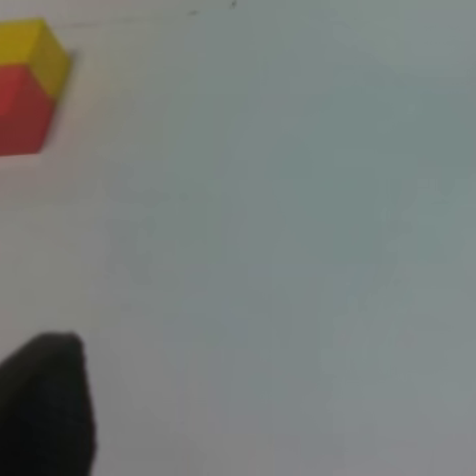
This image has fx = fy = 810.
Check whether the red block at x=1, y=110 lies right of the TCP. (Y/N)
N.
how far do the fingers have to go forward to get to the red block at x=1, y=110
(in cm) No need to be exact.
35
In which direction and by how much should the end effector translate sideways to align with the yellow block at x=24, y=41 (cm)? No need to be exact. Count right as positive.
-18
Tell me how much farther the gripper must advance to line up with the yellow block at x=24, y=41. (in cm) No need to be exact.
39
